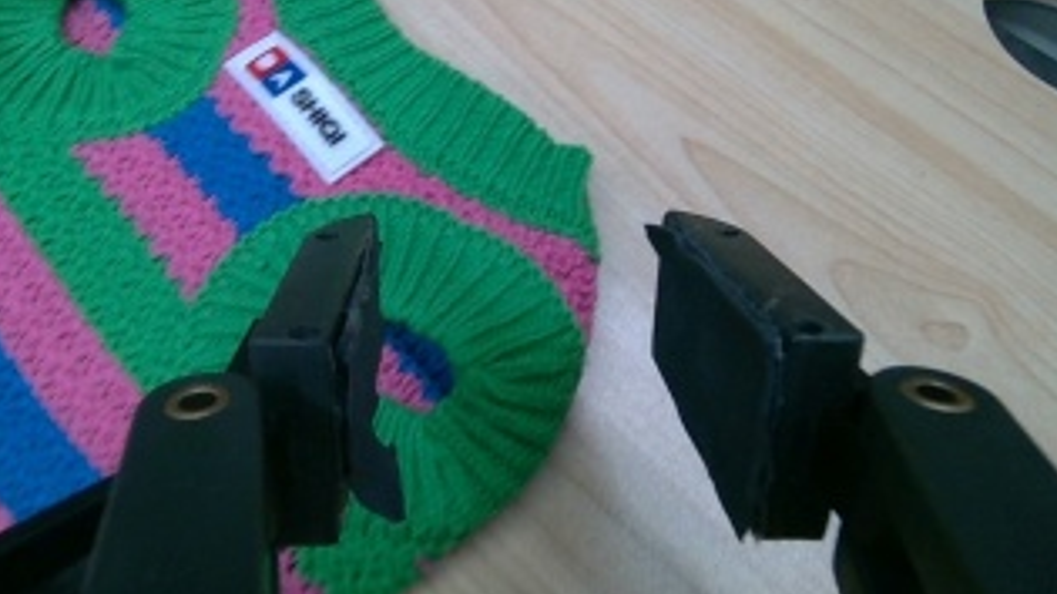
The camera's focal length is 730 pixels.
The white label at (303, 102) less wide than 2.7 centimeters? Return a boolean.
true
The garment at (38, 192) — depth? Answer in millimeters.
Estimated at 143 millimeters.
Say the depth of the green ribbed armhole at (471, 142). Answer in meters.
Around 0.150 meters.
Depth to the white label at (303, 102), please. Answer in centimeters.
Looks like 15.2 centimeters.
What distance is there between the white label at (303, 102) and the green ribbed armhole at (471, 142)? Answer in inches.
I get 1.4 inches.
